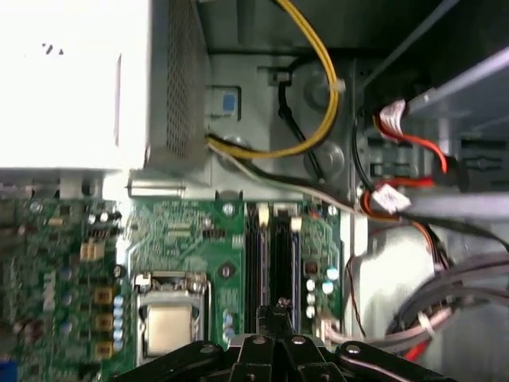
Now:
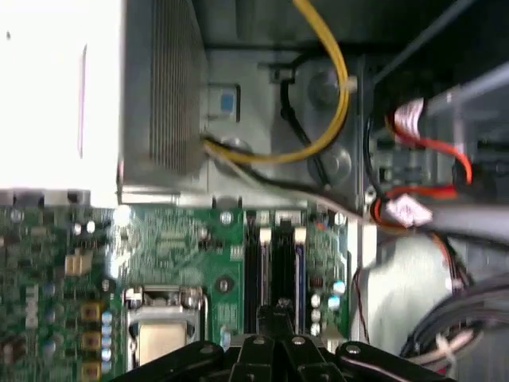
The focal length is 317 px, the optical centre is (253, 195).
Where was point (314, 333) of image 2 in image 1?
[309, 316]
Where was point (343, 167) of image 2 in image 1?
[336, 163]
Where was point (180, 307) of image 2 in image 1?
[185, 291]
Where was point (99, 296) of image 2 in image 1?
[111, 281]
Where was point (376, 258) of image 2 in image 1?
[367, 247]
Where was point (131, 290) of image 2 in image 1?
[141, 275]
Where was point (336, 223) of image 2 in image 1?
[330, 214]
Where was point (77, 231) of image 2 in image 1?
[91, 221]
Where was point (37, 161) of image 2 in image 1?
[83, 147]
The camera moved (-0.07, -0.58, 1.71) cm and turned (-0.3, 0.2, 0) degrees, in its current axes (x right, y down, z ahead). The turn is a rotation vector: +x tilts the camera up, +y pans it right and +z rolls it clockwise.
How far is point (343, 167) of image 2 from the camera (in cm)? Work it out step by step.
In image 1: (336, 163)
Lens distortion: small
Without the rotation = (336, 163) rotated by (0.3, -0.2, 0) degrees = (335, 161)
Shift in x = 335 - 343 = -8 px, too small to triangulate
Depth ~ 21.7 cm
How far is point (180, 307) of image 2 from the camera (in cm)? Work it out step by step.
In image 1: (185, 291)
Lens distortion: small
Without the rotation = (185, 291) rotated by (0.3, -0.2, 0) degrees = (184, 289)
Shift in y = 289 - 307 = -18 px
Pixels from centre = 289 - 195 = 94 px
Depth = (focal length * move down - pixels from centre * move ahead) / shift = (317 * (-0.58) - 94 * 1.71) / (-18) = (-183.86 - 160.74) / (-18) = -344.6 / (-18) = 19.1 cm
